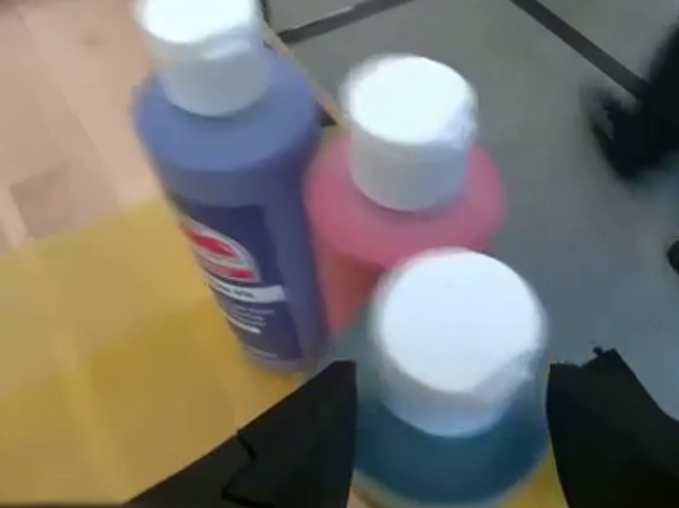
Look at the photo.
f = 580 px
(1) Which way does the purple bottle @ (x=224, y=111) slide in the picture if it's pulled away from the red bottle @ (x=403, y=186), right or left?
Solution: left
(2) For a loop over y counting up from 0 in top-left-origin pixel coordinates, which is reached first, the white cap @ (x=409, y=97) or the red bottle @ (x=403, y=186)?
Solution: the white cap
(3) To look directly at the purple bottle @ (x=224, y=111), should a person facing the camera head-on turn right or left?
Solution: right
